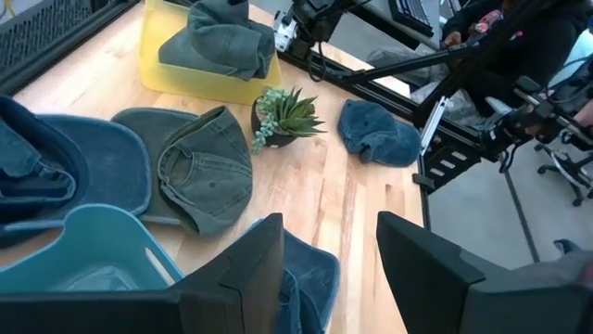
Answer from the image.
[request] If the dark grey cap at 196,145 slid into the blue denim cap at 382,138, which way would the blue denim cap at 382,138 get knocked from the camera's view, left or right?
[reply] right
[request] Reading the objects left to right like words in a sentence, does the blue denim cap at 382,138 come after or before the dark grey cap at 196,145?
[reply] after
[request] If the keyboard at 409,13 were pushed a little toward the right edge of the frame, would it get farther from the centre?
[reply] yes
